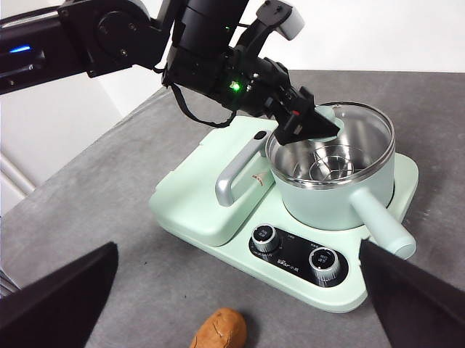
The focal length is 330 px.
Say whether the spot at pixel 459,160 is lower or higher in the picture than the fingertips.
Higher.
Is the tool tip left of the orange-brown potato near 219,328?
Nope.
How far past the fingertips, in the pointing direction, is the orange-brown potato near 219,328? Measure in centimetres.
18.9 cm.
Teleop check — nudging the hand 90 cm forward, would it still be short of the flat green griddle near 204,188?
Nope.
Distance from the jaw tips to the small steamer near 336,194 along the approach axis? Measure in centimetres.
23.3 cm.
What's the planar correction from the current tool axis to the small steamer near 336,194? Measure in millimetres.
110 mm to the right and 85 mm down.
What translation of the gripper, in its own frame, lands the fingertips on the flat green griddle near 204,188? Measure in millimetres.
53 mm to the left, 136 mm down and 362 mm forward.
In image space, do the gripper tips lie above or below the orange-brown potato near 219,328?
Above.
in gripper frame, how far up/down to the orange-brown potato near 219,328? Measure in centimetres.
23.8 cm down.
